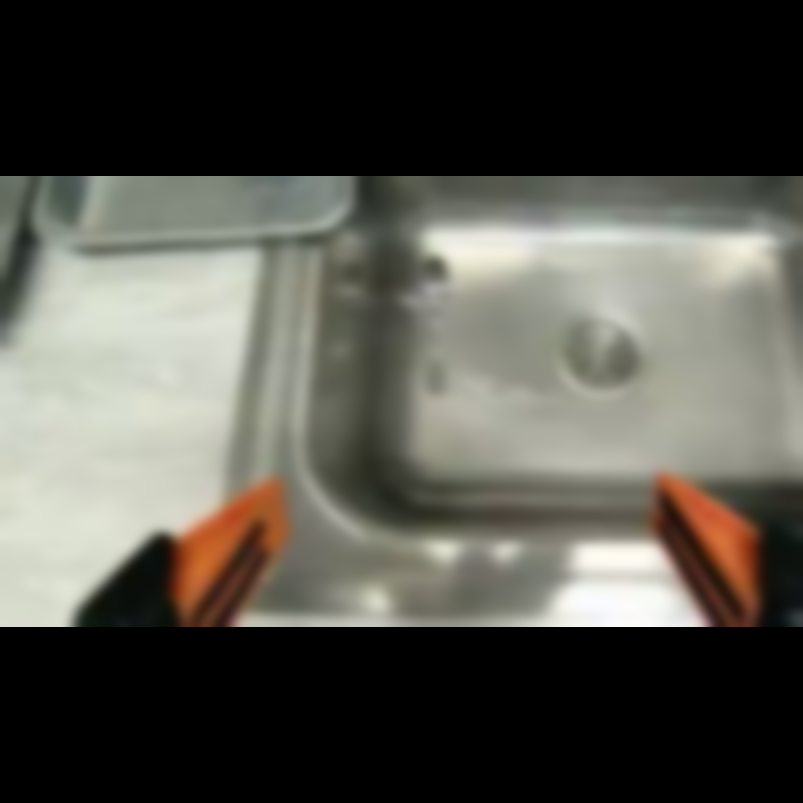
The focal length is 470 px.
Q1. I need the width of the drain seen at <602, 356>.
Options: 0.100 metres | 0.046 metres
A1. 0.100 metres

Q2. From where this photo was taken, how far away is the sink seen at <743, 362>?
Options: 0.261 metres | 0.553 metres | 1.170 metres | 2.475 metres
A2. 0.553 metres

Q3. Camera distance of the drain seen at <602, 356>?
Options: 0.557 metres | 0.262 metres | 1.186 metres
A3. 0.557 metres

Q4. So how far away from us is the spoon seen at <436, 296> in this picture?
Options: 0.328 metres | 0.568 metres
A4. 0.568 metres

